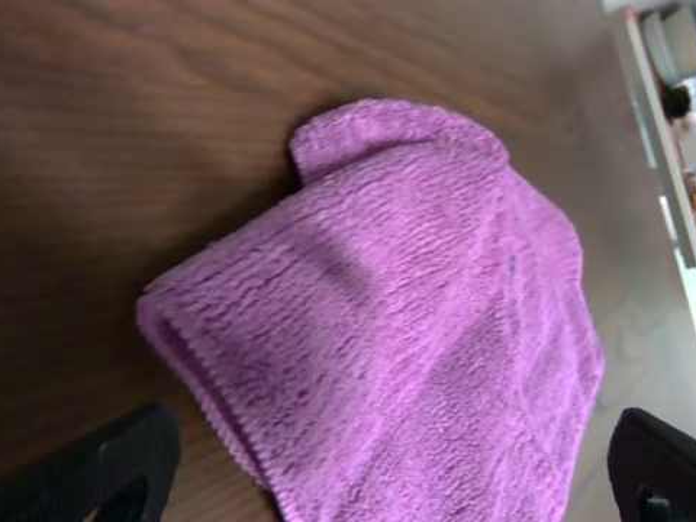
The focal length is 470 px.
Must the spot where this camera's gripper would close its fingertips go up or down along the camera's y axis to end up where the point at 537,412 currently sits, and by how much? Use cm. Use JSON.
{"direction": "down", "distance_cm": 5.2}

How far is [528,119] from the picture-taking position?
0.363 metres

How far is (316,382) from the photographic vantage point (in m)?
0.138

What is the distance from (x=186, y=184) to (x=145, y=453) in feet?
0.256

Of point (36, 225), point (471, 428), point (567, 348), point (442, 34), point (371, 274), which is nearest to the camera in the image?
point (36, 225)

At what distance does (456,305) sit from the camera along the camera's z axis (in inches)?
8.03

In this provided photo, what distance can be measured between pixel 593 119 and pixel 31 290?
0.578 meters

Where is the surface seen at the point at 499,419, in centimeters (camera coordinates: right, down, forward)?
(7.3, 7.6, 21.9)

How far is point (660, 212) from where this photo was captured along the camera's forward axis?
2.432ft

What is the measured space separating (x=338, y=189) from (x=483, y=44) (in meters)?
0.244

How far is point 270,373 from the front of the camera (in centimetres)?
12.6

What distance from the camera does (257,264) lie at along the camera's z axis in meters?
0.129

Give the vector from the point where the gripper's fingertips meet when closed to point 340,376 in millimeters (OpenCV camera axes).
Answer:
(-10, 2, 54)

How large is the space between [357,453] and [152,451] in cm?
8.4

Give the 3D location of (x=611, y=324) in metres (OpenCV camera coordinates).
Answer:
(0.239, 0.057, 0.407)

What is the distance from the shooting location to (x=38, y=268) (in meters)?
0.111

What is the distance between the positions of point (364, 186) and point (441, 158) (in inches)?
1.67

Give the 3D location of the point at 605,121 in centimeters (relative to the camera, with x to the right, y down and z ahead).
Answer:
(33.0, -18.0, 57.3)

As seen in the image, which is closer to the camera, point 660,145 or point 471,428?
point 471,428

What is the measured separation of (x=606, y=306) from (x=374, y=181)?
0.341 meters

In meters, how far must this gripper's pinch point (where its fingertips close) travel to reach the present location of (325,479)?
0.057

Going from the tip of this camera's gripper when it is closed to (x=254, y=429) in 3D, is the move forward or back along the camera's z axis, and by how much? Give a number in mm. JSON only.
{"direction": "forward", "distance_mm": 28}

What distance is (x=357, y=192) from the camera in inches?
6.15

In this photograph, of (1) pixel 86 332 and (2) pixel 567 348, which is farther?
(2) pixel 567 348

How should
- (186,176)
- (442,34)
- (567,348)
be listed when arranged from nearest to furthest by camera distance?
(186,176), (442,34), (567,348)

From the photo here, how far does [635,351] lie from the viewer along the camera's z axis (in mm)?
448

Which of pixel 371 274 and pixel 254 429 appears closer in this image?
pixel 254 429
